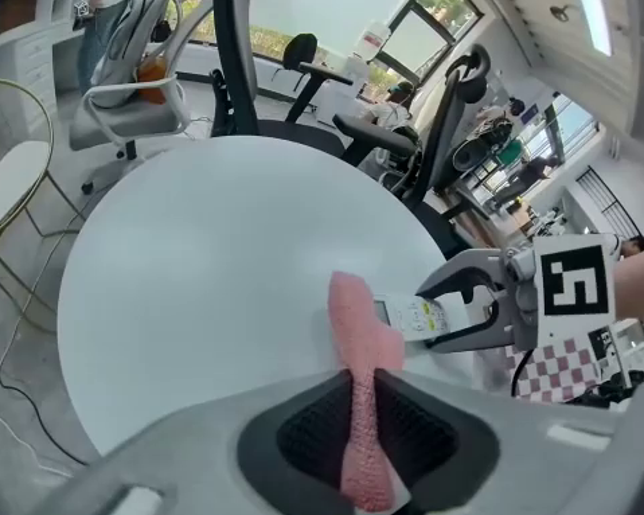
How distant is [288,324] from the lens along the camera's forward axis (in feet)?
0.57

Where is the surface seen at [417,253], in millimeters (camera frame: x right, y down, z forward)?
(160, -8, 316)

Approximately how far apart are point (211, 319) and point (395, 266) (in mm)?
231

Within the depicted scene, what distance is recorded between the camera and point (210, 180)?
0.23 m

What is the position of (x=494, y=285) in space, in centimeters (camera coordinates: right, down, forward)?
(17.5, 2.7, 16.0)

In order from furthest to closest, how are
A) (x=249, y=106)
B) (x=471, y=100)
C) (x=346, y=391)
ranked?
(x=471, y=100), (x=249, y=106), (x=346, y=391)

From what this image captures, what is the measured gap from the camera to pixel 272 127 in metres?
0.80

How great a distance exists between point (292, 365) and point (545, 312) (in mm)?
213

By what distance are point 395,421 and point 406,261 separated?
0.25m

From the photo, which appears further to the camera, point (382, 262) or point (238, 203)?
point (382, 262)

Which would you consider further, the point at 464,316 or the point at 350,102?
the point at 350,102

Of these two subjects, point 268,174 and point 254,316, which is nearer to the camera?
point 254,316

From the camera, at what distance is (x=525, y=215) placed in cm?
314.6

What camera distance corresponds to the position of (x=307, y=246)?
232 mm

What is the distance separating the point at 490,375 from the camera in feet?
3.36

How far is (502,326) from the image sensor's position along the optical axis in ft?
0.47

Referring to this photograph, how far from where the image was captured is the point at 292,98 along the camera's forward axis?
228.8 cm

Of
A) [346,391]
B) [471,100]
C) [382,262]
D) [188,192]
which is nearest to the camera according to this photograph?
[346,391]

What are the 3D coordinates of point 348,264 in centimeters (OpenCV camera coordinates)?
(3.2, 0.8, 24.2)

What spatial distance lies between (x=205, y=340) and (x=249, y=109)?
0.49m

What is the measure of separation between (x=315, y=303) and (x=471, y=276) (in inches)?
6.90

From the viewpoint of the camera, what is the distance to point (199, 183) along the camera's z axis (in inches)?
8.60

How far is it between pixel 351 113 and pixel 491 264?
2.85m
